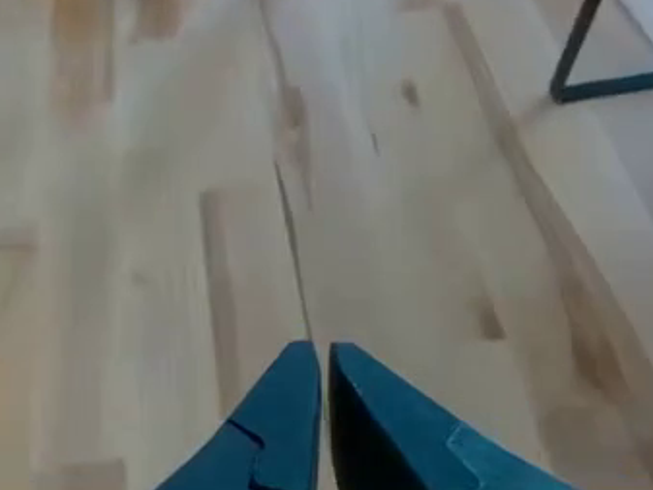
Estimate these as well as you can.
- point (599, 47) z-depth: 38 centimeters.
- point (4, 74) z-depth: 40 centimeters.
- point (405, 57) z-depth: 39 centimeters.
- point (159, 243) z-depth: 32 centimeters.
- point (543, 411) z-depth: 27 centimeters.
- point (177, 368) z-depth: 29 centimeters.
